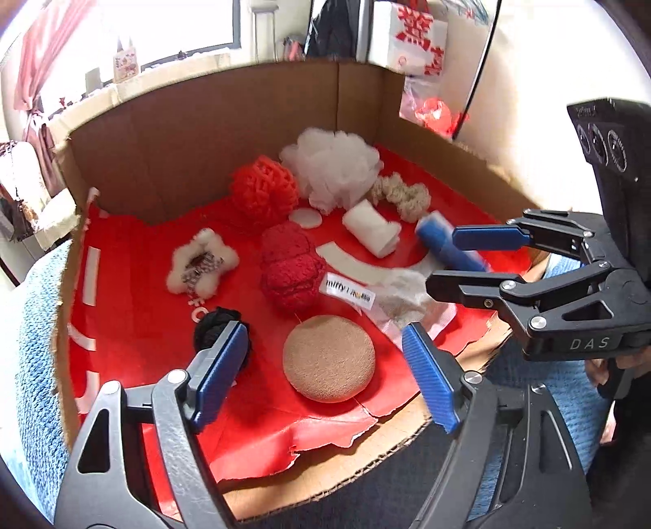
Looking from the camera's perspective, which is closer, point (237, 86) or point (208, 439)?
point (208, 439)

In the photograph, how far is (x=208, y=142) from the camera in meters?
0.199

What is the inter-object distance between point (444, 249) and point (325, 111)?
0.622ft

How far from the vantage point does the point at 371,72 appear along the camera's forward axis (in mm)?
229

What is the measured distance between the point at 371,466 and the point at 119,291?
19.3cm

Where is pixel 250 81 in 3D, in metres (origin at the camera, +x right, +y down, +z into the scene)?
(-0.065, -0.161, 0.178)

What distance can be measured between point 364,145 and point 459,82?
1015 millimetres

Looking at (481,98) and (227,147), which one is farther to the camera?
(481,98)

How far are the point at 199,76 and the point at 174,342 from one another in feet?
0.687

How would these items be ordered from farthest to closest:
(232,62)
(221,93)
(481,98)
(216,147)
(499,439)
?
(232,62)
(481,98)
(216,147)
(221,93)
(499,439)

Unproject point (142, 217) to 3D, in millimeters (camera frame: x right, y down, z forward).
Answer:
(-185, -43, 206)

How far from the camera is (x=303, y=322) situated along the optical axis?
0.150 meters

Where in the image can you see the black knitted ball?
[212,332]

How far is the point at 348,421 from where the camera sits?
11.1 centimetres

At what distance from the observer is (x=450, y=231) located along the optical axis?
0.603 feet

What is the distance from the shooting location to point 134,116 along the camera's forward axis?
140mm

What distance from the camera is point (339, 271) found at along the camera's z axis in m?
0.190

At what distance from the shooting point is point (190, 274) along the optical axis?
16.7 cm

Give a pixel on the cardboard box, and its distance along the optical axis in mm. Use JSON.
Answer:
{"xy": [212, 134], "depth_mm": 196}
